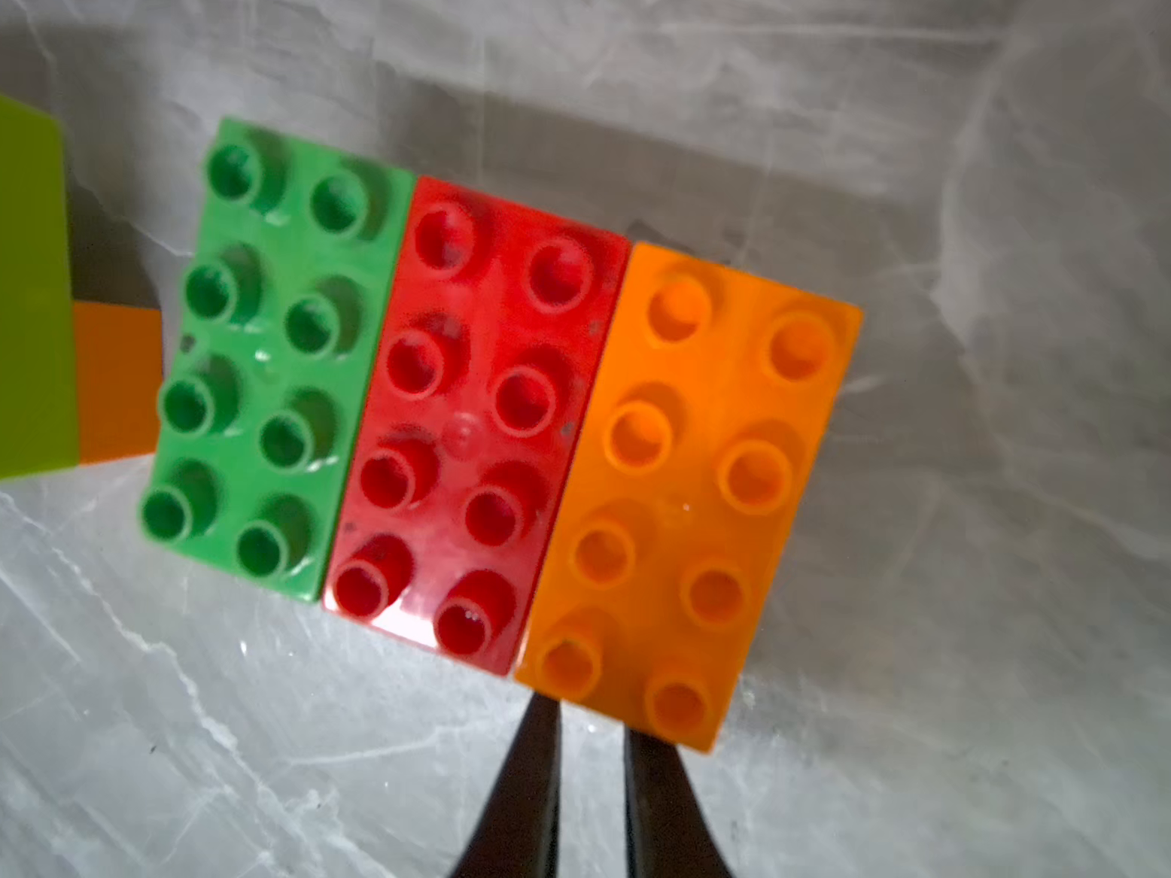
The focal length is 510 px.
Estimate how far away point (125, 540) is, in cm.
12.8
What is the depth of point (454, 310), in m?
0.073
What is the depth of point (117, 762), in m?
0.135
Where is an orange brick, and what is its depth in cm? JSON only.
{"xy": [693, 484], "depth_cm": 7.0}
